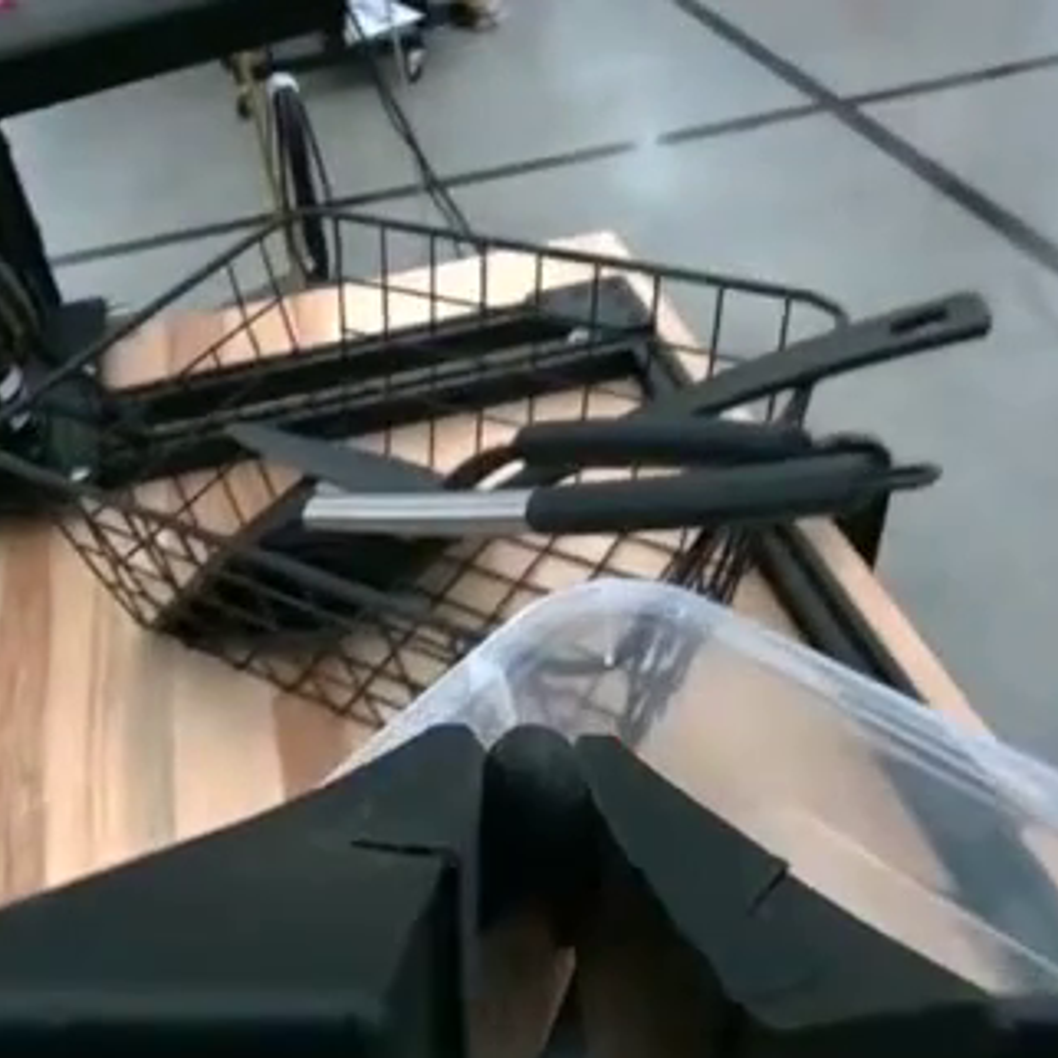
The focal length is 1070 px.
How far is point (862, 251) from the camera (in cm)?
242.8
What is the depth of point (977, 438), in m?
1.925
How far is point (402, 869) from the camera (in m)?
0.068
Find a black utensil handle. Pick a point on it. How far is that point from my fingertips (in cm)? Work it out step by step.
Where the fingertips would meet: at (520, 780), depth: about 10.9 cm
Black utensil handle: at (938, 323), depth: about 36.5 cm
Ahead = object depth - fingertip depth = 36.5 - 10.9 = 25.6 cm
Right of the fingertips: about 16.9 cm
Down from the fingertips: about -11.3 cm
Total distance = sqrt(ahead^2 + right^2 + down^2) = sqrt(25.6^2 + 16.9^2 + (-11.3)^2) = 32.7 cm
